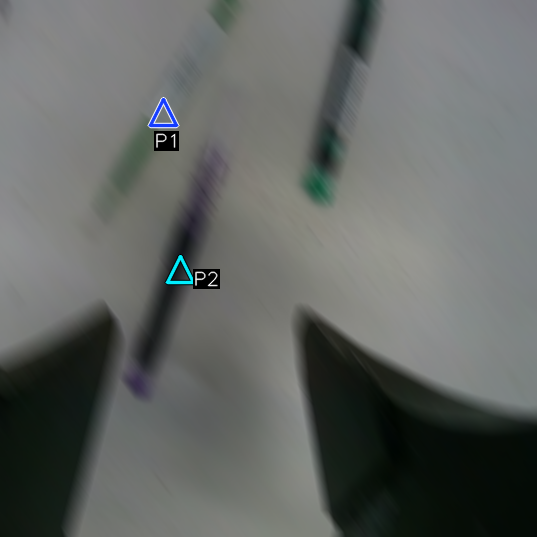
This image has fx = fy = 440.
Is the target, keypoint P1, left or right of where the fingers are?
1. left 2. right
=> 1.
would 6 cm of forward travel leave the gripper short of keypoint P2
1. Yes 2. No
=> 2.
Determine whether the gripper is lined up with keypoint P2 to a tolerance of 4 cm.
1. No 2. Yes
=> 2.
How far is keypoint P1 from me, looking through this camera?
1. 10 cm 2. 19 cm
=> 2.
